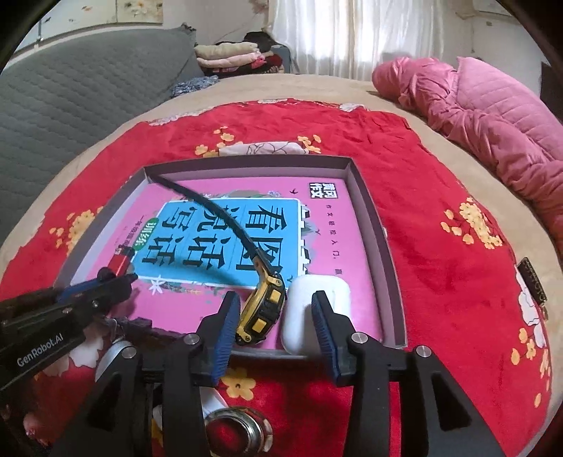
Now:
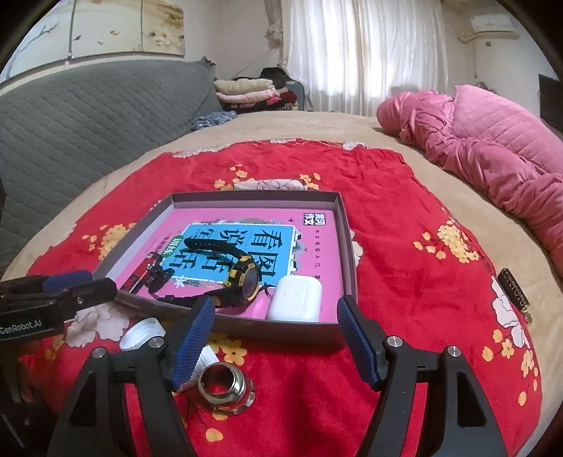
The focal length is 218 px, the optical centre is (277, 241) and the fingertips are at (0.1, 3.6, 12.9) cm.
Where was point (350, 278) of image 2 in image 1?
[385, 274]
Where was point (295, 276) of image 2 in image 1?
[314, 275]
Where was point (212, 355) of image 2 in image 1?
[215, 400]
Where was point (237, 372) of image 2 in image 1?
[248, 422]
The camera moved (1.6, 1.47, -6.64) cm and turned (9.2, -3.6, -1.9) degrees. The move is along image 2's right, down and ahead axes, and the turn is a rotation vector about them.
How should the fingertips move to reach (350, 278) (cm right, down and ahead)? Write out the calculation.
Match in image 1: (385, 274)
Lens distortion: too large to triangulate
Estimated depth: about 19.7 cm
Right of the camera: about 6.9 cm
Down from the camera: about 3.6 cm
From the fingertips = (right, down, depth) - fingertips = (6.9, 3.6, 19.7) - (0.1, 3.6, 12.9) = (6.8, 0.0, 6.8) cm
If I closed now, would that point be between the fingertips? no
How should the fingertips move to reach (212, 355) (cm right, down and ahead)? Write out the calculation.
Match in image 1: (215, 400)
Lens distortion: too large to triangulate
Estimated depth: about 15.2 cm
Right of the camera: about -5.3 cm
Down from the camera: about 9.2 cm
From the fingertips = (right, down, depth) - fingertips = (-5.3, 9.2, 15.2) - (0.1, 3.6, 12.9) = (-5.4, 5.6, 2.3) cm
If I closed now, would that point be between the fingertips? no
